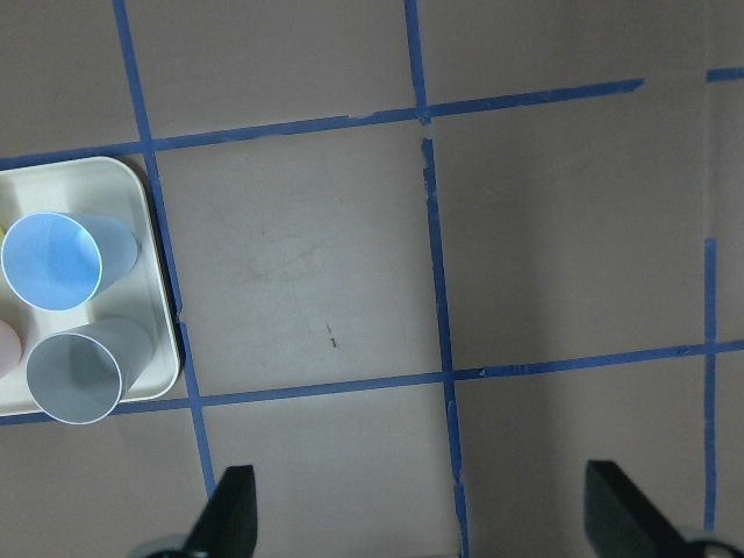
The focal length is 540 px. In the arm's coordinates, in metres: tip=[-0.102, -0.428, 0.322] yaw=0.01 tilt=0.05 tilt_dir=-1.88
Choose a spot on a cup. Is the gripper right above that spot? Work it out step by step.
Cup: pixel (81, 369)
Where the gripper would land: (396, 287)
Offset right in the image ≈ -0.281 m
Offset up in the image ≈ -0.063 m
Image right, in the arm's axes = (cos(yaw), sin(yaw)) = (cos(0.01), sin(0.01)) = (1.000, 0.010)
Image up, in the arm's axes = (-sin(yaw), cos(yaw)) = (-0.010, 1.000)
Move = offset right × image right + offset up × image up = -0.281 × (1.000, 0.010) + (-0.063) × (-0.010, 1.000) = (-0.280, -0.066) m
Goal = tip + move = (-0.102, -0.428) + (-0.280, -0.066) = (-0.382, -0.494) m
Distance to move = √((-0.280)² + (-0.066)²) = 0.288 m
Lined up (within 0.02 m)? 0.288 ≥ 0.02, so no
